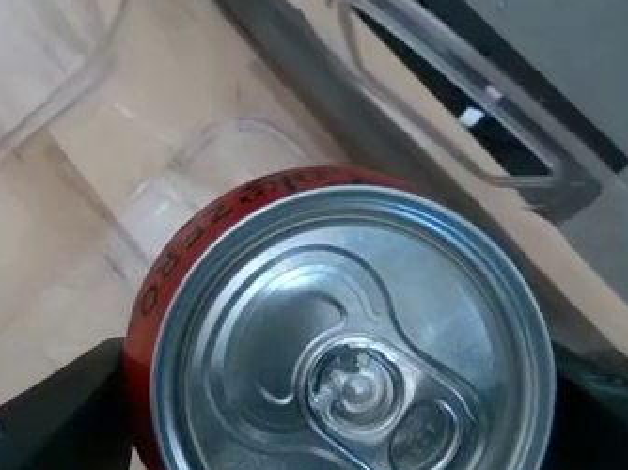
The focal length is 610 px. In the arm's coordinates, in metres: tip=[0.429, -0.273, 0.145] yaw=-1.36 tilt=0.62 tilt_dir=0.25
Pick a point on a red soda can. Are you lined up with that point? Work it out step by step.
Red soda can: at (343, 382)
Where the gripper would land if lowered vertically: (310, 367)
Error right in the picture ≈ 0.002 m
Error up in the picture ≈ -0.005 m
Picture right, in the arm's axes = (cos(yaw), sin(yaw)) = (cos(-1.36), sin(-1.36)) = (0.209, -0.978)
Picture up, in the arm's axes = (-sin(yaw), cos(yaw)) = (0.978, 0.209)
Move = error right * picture right + error up * picture up = 0.002 * (0.209, -0.978) + (-0.005) * (0.978, 0.209) = (-0.004, -0.003) m
Goal = tip + move = (0.429, -0.273) + (-0.004, -0.003) = (0.425, -0.276) m
Length of the move = sqrt((-0.004)^2 + (-0.003)^2) = 0.005 m
Lined up (within 0.02 m)? 0.005 < 0.02, so yes
